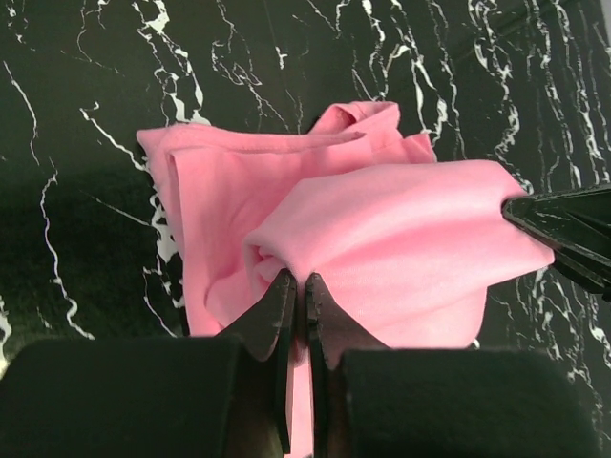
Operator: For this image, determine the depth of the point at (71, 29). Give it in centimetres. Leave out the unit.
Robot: 20.3
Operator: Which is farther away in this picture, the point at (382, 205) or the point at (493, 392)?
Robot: point at (382, 205)
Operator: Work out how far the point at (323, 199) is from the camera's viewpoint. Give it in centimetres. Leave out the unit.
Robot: 17.0
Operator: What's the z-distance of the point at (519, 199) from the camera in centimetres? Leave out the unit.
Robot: 22.8
